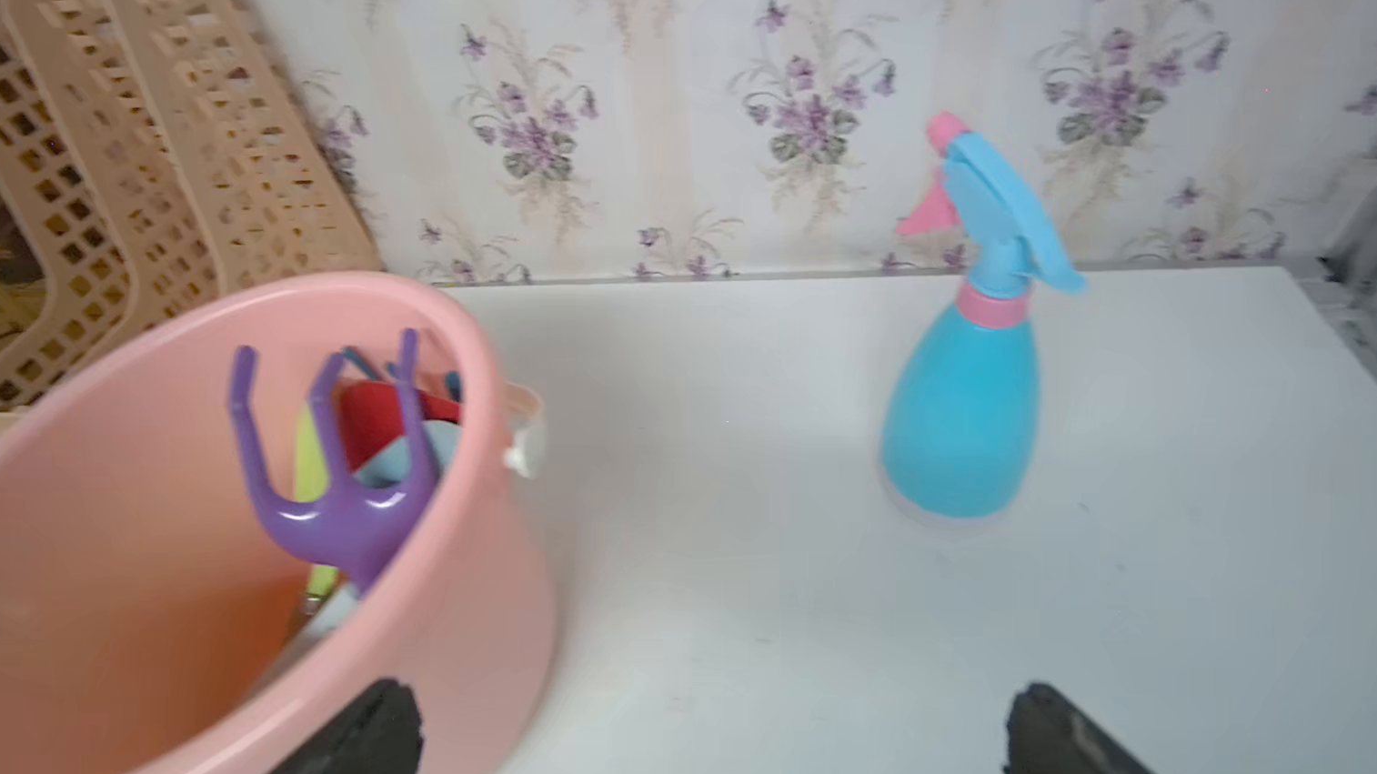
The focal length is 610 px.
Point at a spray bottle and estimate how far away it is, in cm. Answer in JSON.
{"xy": [959, 410], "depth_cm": 31.3}
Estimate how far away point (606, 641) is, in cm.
35.1
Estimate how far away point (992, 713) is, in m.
0.304
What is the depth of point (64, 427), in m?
0.261
